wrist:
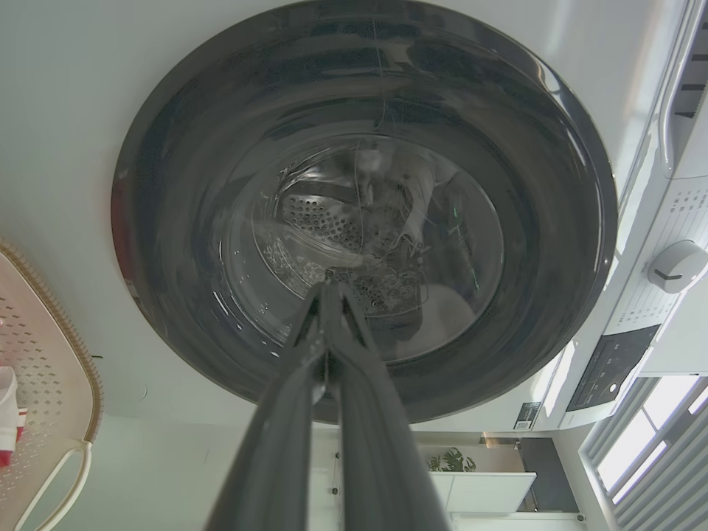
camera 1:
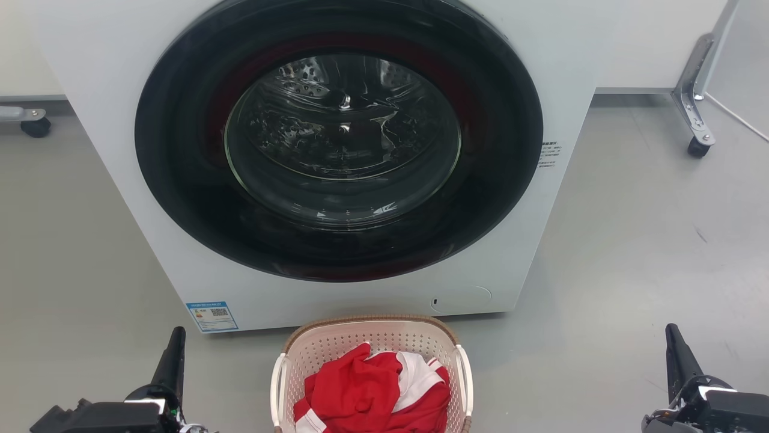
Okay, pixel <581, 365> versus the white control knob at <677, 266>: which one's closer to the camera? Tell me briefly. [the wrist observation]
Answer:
the white control knob at <677, 266>
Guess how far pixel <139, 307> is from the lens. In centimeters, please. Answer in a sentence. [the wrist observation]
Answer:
I'd estimate 38.3 cm.
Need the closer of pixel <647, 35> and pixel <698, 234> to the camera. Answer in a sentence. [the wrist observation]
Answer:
I'd say pixel <647, 35>.
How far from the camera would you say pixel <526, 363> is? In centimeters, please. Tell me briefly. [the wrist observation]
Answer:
Roughly 41.4 cm from the viewpoint.
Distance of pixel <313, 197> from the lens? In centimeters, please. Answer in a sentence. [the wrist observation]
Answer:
Its depth is about 38.5 cm.
